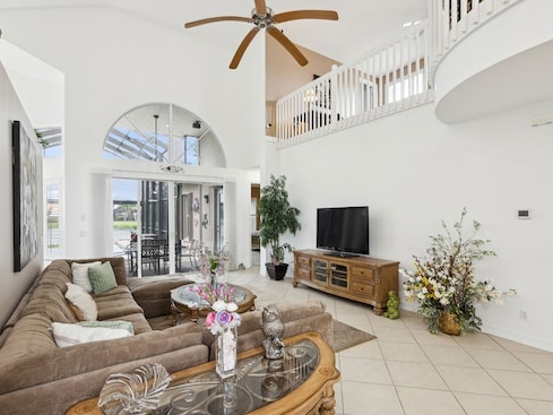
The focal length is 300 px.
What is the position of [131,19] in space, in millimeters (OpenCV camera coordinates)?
(-2936, -3799, 6072)

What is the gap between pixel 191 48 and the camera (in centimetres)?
680

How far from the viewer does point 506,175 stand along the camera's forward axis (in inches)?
136

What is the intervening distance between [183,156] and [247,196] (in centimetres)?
180

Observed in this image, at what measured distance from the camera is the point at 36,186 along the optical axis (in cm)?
332

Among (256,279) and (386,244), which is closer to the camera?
(386,244)

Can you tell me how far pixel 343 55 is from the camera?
7890 mm

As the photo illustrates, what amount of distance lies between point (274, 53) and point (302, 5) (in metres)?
1.41

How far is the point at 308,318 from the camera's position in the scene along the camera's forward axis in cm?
211

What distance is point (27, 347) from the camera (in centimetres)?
136

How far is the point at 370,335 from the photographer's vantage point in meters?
3.53

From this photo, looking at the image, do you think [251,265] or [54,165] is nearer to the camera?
[54,165]

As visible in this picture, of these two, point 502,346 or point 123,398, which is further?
point 502,346

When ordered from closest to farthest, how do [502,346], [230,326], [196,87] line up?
[230,326] → [502,346] → [196,87]

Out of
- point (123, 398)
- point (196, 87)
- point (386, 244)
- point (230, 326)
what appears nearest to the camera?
point (123, 398)

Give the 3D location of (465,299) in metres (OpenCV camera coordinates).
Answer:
(2.19, 1.06, 3.53)

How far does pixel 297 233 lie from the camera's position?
6.51 meters

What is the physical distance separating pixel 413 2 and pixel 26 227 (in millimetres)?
7121

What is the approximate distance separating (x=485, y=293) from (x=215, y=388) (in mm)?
3287

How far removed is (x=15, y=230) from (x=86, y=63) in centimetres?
459

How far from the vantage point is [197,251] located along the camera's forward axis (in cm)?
334

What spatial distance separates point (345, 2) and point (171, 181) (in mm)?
5009

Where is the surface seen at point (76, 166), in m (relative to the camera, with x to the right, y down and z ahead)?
(-3.62, -0.73, 5.41)
